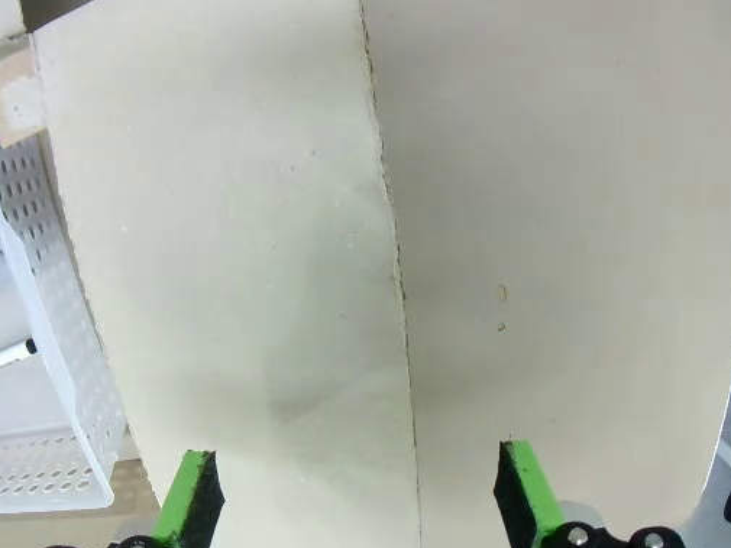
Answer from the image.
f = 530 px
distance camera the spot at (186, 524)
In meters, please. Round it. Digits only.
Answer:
0.11
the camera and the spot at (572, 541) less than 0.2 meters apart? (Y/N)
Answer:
Y
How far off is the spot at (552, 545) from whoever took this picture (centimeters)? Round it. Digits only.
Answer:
9
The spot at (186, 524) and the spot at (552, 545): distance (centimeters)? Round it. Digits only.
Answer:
8
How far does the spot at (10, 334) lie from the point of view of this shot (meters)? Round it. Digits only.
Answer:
0.31
